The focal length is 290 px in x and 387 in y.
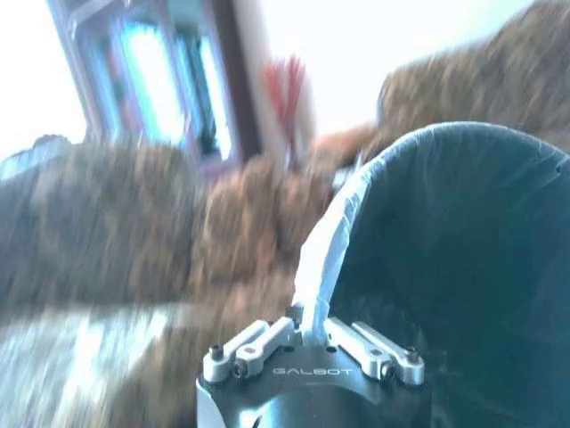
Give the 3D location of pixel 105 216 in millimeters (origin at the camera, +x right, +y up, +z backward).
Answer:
(-635, -1, -992)

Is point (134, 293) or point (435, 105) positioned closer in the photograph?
point (134, 293)

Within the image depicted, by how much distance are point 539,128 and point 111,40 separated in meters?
3.368

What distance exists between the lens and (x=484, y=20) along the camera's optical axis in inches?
80.81

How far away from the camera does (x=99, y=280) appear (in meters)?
0.945

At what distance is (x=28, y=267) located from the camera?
70.6 centimetres

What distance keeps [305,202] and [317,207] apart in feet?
0.174

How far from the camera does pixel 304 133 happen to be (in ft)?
8.661

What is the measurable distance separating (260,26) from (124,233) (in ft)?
6.746

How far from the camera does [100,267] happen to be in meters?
0.956

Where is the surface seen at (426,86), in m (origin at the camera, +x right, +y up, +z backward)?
(0.944, 0.668, -1.996)

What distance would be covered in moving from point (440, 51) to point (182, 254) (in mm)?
2121

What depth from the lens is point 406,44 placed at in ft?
7.347

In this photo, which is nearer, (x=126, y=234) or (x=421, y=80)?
(x=126, y=234)

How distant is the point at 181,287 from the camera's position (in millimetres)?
1220

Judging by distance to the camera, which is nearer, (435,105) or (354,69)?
(435,105)

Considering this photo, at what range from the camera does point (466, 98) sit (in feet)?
6.247
